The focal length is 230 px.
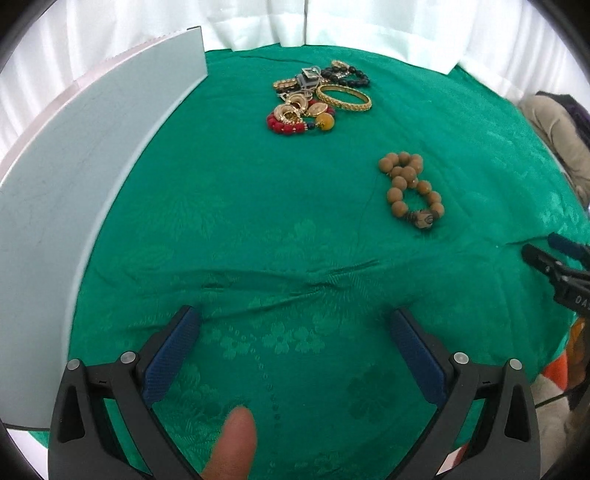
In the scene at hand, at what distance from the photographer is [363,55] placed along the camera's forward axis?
1.205ft

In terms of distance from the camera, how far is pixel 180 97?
229mm

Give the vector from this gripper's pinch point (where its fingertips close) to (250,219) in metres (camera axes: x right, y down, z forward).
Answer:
(-0.026, -0.051, 0.008)

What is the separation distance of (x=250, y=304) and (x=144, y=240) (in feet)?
0.287

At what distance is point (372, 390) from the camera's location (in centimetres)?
8.9

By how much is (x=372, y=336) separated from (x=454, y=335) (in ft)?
0.179

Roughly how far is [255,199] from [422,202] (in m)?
0.122

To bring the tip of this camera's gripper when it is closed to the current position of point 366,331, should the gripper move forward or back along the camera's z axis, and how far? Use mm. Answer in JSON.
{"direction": "back", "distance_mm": 26}

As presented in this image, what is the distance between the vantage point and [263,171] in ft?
0.527

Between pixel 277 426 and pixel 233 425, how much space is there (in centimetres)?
2.0

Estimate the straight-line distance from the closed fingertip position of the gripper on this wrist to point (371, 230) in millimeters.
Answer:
65

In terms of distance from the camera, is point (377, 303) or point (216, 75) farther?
point (216, 75)

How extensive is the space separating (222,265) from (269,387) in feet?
0.227

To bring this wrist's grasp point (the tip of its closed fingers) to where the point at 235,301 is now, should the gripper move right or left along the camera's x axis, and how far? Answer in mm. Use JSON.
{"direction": "left", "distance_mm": 30}

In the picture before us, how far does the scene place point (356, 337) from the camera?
10.3cm

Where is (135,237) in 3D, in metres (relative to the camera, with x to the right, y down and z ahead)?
(-0.110, -0.005, 0.131)

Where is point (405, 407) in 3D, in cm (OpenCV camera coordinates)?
(5.6, 8.2, 8.3)

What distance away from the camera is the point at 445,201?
15.0cm

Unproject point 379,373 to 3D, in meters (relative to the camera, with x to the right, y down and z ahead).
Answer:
(0.042, 0.063, 0.093)

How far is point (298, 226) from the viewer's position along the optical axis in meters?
0.136

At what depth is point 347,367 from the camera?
0.096 meters

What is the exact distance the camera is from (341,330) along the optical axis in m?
0.105

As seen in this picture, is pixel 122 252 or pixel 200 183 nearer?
pixel 122 252

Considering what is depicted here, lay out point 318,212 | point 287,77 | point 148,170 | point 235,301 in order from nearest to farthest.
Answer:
point 235,301, point 318,212, point 148,170, point 287,77

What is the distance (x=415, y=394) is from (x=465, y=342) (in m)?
0.045

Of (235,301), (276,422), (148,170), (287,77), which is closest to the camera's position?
(276,422)
